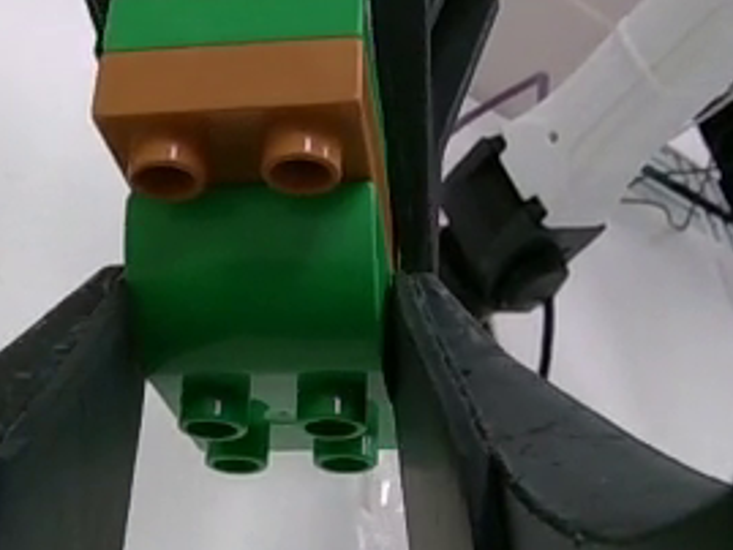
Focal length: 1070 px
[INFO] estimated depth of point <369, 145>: 126 mm.
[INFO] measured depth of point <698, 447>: 858 mm.
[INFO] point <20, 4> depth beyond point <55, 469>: 538 mm.
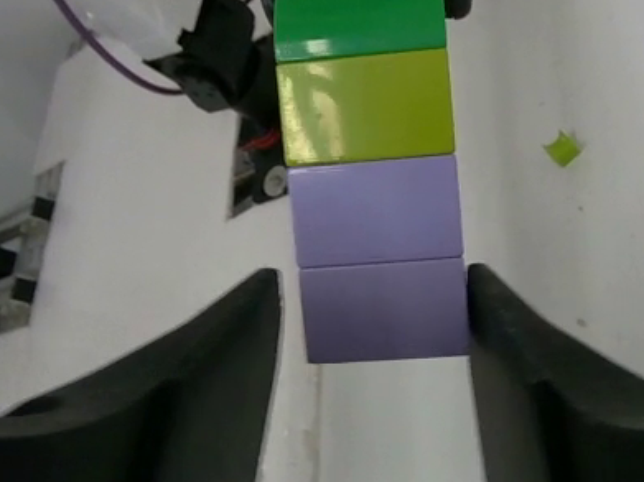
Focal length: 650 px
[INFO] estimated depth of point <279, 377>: 530 mm.
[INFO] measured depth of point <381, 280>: 120 mm.
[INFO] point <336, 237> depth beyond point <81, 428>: 55 mm.
